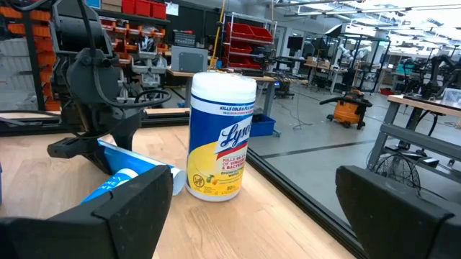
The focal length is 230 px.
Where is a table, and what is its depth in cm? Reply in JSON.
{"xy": [238, 223], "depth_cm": 36.4}
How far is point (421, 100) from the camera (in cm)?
192.8
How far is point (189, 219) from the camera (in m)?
0.359
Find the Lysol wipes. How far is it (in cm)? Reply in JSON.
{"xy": [221, 135], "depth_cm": 35.8}
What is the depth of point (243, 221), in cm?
36.9
